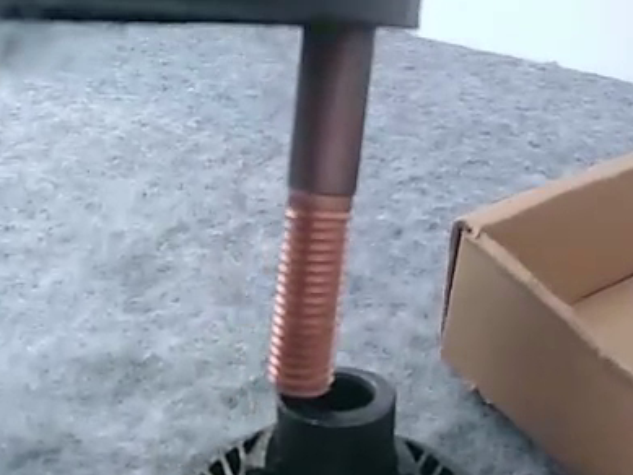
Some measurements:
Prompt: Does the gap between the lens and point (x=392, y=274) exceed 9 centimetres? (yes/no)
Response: yes

